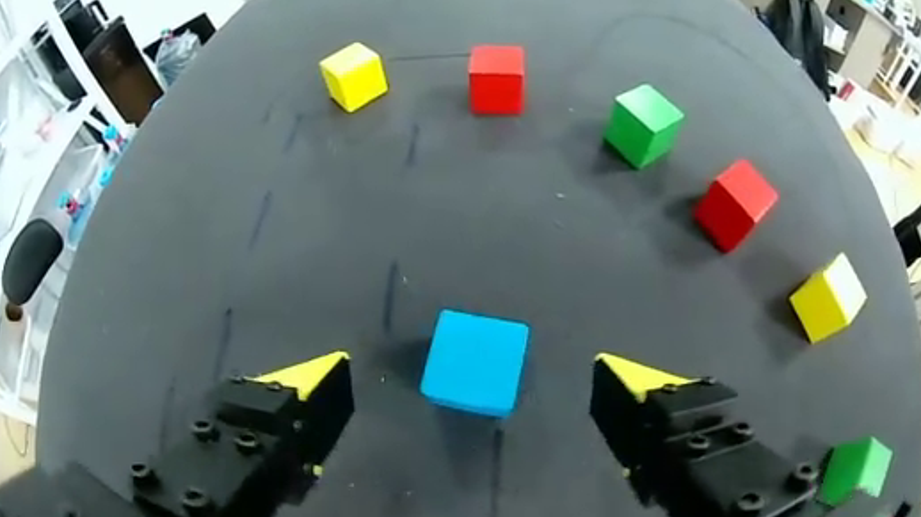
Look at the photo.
narrower than 1cm, the blue cube at pixel (475, 359)?
Options: No | Yes
No
From the camera, how far is the yellow cube at pixel (352, 71)?
Options: 20.7cm | 9.6cm | 14.1cm | 30.5cm
20.7cm
Which lies at a shorter distance from the camera: the green cube at pixel (644, 123) or the blue cube at pixel (475, 359)?
Options: the blue cube | the green cube
the blue cube
